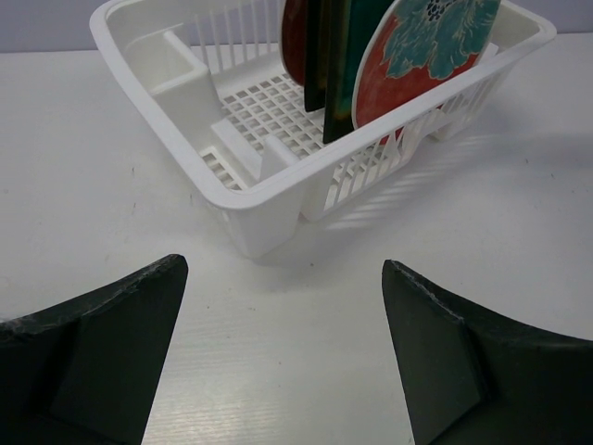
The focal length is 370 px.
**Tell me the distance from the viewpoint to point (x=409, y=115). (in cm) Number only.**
30.9

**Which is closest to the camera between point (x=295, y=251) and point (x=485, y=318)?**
point (x=485, y=318)

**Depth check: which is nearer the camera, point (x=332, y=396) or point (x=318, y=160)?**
point (x=318, y=160)

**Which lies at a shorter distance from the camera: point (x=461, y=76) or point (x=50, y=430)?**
point (x=50, y=430)

